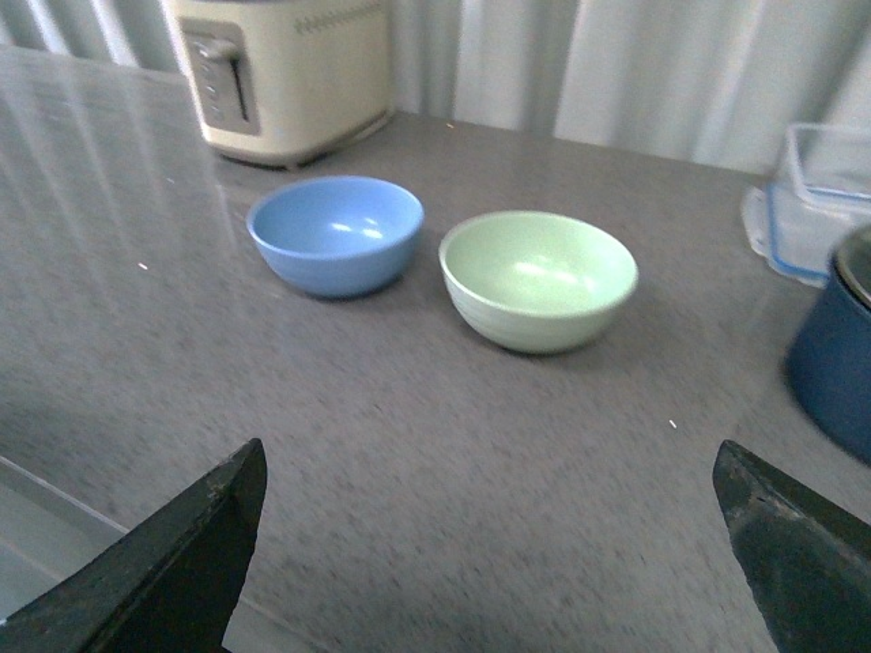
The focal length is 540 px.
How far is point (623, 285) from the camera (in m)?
0.369
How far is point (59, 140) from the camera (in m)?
0.708
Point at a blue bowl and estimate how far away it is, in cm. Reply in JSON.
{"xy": [336, 231], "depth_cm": 48.1}
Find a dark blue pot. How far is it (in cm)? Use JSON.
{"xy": [833, 342], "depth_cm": 31.7}
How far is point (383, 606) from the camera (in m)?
0.247
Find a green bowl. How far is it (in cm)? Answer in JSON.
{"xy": [540, 279], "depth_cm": 43.5}
